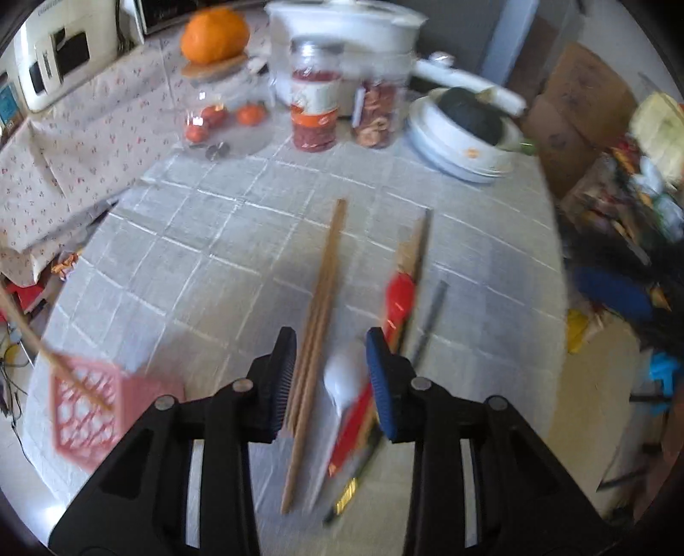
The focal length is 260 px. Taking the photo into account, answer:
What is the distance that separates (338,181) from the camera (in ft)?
0.965

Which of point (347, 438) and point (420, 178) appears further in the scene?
point (420, 178)

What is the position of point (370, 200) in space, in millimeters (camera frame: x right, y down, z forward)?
(45, -77, 285)

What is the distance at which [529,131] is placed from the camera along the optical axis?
673 millimetres

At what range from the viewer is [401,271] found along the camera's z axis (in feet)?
0.815

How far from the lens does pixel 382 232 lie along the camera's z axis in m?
0.268

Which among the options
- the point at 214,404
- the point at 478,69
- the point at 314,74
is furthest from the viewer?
the point at 478,69

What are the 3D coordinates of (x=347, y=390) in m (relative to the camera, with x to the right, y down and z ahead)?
(0.014, 0.095, 0.192)

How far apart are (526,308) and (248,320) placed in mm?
301

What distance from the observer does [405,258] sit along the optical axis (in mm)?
256

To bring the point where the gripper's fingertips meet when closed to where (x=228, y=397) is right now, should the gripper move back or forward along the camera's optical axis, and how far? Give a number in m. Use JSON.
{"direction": "back", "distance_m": 0.061}

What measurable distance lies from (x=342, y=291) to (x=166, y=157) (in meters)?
0.313

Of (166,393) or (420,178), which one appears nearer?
(166,393)

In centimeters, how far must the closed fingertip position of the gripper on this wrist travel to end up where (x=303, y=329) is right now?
9.3

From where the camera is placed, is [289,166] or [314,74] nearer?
[314,74]

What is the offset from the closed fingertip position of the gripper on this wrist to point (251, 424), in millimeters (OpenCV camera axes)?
(-23, 11, -65)

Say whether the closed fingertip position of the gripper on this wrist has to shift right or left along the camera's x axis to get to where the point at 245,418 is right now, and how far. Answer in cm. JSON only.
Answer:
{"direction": "left", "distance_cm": 2.5}

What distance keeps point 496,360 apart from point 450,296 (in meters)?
0.085

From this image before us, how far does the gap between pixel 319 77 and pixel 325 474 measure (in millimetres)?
373

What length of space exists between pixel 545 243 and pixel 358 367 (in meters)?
0.324

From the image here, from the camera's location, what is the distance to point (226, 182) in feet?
0.930

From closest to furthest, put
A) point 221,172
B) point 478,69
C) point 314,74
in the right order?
point 314,74
point 221,172
point 478,69

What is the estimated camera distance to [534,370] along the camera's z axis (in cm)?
21.1

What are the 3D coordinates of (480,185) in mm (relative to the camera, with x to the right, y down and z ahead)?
(214, -119, 317)

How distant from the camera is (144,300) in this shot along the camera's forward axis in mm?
214

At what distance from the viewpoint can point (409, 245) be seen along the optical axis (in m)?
0.264

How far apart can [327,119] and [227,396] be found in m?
0.297
